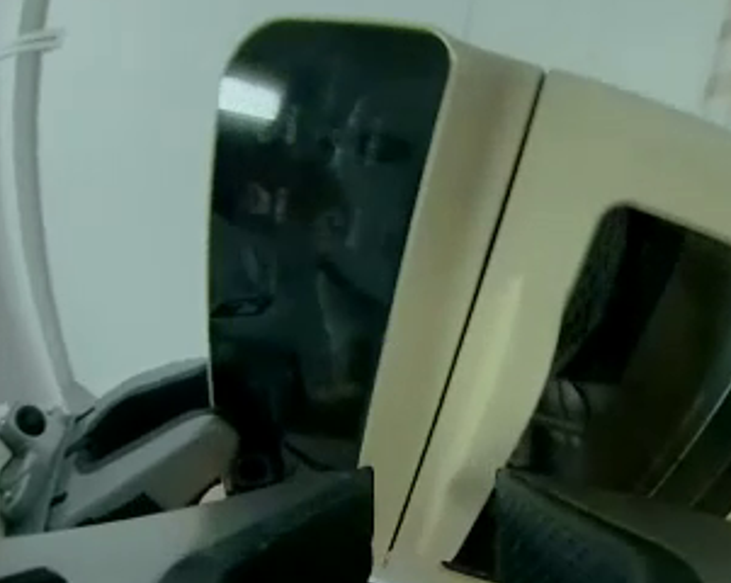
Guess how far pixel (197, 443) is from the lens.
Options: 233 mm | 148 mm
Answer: 148 mm
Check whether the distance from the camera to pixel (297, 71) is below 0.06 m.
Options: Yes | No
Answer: No
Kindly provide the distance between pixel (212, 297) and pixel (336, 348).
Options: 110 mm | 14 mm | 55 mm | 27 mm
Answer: 55 mm
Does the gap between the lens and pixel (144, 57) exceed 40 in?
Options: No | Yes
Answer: No
